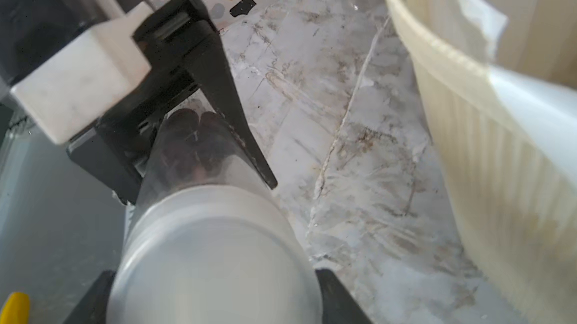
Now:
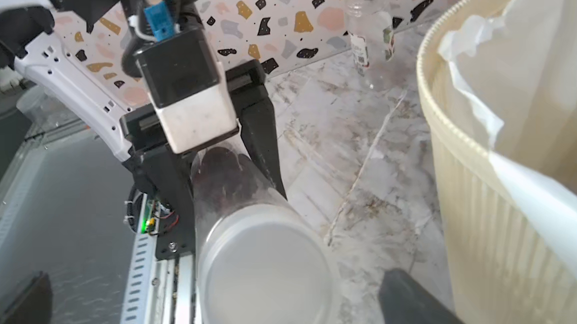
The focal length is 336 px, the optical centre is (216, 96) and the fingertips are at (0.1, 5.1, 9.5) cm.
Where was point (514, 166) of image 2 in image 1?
[517, 81]
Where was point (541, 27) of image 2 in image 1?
out of view
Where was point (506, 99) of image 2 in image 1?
out of view
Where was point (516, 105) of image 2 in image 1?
out of view
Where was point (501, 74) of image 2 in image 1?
out of view
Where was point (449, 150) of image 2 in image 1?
[432, 73]
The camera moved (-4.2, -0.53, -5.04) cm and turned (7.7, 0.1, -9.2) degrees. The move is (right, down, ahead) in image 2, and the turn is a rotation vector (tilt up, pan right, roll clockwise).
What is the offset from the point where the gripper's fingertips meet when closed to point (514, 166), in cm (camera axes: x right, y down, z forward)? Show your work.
Match in image 1: (517, 81)
Lens distortion: small, but non-square pixels can throw off triangulation
Depth by eye ≈ 12.8 cm
Right of the camera ≈ 11.3 cm
Down from the camera ≈ 2.5 cm
From the fingertips = (right, down, depth) − fingertips = (11.3, 2.5, 12.8) − (0.1, 5.1, 9.5) = (11.2, -2.6, 3.3) cm
Would closing now pinch that exact spot? no
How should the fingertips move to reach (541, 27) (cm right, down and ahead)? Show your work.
Match in image 1: out of view, so can't triangulate
Depth by eye ≈ 21.2 cm
Right of the camera ≈ 20.5 cm
Down from the camera ≈ -4.0 cm
From the fingertips = (right, down, depth) − fingertips = (20.5, -4.0, 21.2) − (0.1, 5.1, 9.5) = (20.4, -9.1, 11.7) cm
Would closing now pinch that exact spot? no
